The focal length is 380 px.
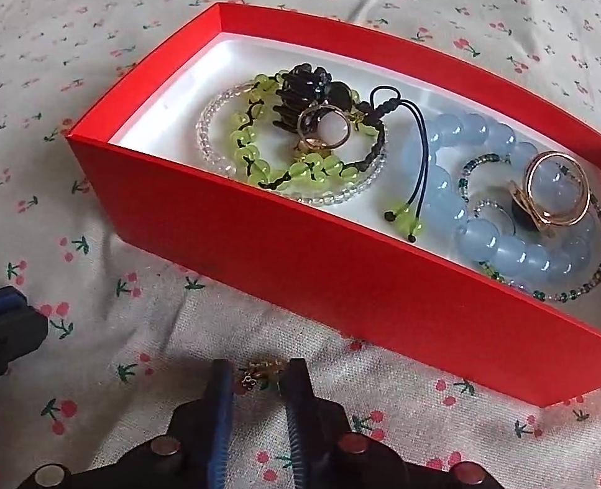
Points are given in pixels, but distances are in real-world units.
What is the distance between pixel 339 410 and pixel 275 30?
0.141 metres

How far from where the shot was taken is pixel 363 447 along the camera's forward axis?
0.074 meters

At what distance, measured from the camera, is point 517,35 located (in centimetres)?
23.4

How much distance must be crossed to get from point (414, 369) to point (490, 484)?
0.192ft

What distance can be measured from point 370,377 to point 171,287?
0.245ft

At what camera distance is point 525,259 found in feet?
0.324

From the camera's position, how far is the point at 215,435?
7.8 centimetres

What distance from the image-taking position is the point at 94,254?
132 mm

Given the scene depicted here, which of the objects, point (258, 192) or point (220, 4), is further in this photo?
point (220, 4)

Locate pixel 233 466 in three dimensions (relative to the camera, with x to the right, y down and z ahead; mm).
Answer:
(-19, 68, 101)

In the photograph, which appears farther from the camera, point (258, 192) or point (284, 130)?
point (284, 130)

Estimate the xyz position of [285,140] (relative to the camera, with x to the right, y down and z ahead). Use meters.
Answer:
(-0.004, -0.034, 0.121)

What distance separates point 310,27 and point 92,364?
0.494 ft

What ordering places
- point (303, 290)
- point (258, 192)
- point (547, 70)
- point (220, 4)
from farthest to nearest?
point (547, 70), point (220, 4), point (303, 290), point (258, 192)

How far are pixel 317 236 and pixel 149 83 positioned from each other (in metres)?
0.083

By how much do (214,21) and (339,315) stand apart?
0.127m

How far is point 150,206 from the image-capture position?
0.106 metres

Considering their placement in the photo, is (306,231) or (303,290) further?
(303,290)

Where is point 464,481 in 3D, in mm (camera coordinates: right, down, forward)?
(36, 48, 63)

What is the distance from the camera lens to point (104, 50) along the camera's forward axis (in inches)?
8.34

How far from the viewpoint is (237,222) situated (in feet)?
0.313

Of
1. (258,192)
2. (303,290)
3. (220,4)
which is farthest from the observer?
(220,4)

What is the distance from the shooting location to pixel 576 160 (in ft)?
0.399
